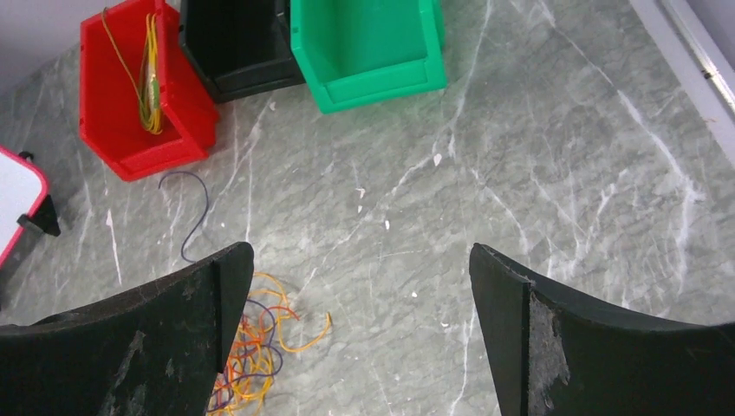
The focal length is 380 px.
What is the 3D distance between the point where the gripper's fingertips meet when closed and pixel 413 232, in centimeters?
19.6

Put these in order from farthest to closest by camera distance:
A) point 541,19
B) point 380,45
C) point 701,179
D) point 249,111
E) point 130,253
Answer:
point 130,253, point 249,111, point 380,45, point 541,19, point 701,179

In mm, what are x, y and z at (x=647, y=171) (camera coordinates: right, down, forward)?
(211, -27, 288)

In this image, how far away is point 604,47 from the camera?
31.1cm

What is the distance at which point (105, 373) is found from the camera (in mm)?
69

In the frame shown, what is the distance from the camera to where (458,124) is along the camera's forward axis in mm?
342

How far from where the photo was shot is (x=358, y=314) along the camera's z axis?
1.137 feet

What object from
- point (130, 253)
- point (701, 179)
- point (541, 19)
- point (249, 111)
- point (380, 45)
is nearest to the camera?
point (701, 179)

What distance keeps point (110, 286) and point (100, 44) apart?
0.284m

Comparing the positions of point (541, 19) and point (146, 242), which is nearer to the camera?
point (541, 19)

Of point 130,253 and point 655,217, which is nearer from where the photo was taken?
point 655,217

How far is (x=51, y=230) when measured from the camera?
0.470 meters

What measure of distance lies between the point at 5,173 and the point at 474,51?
0.543 m

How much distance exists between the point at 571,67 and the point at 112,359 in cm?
36.0

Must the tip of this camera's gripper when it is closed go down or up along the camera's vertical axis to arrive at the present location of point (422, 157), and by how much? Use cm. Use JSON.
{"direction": "up", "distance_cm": 6.4}

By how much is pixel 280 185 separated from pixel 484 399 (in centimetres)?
27.5

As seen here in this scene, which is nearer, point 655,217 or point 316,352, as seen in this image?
point 655,217

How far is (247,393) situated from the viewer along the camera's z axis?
0.370m

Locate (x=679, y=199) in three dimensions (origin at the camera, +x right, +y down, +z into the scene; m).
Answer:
(0.229, -0.005, 0.278)

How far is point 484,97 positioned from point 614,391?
310mm

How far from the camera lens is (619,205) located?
11.44 inches

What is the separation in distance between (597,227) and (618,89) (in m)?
0.114

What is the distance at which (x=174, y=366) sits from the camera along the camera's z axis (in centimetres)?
9.2

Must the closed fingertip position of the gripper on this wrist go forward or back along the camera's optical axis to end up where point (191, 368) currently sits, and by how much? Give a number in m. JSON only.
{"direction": "back", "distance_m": 0.048}

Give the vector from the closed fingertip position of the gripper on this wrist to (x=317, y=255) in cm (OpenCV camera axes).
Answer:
(-5.0, 2.9, 21.9)

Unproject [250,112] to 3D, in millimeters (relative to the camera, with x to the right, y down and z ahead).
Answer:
(-139, -106, 422)

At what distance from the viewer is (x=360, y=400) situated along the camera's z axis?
1.097 feet
